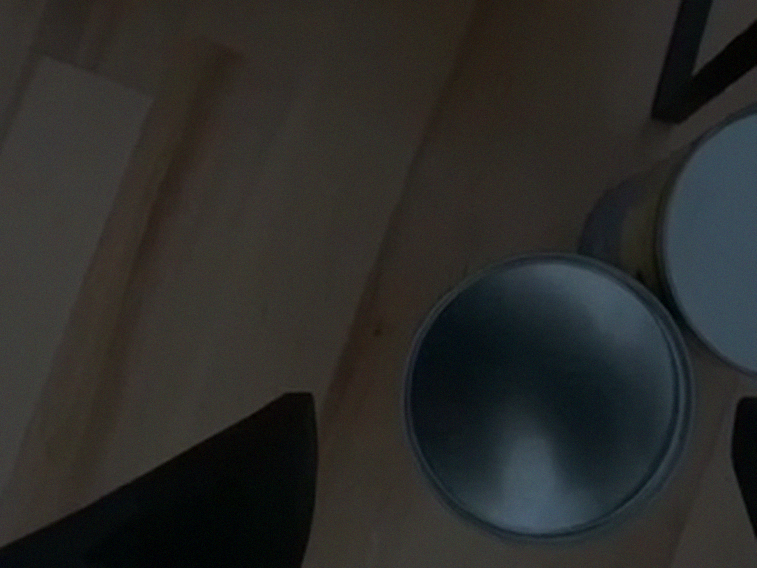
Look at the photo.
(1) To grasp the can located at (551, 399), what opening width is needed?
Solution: The span of the can located at (551, 399) from edge to edge is 6.8 centimetres.
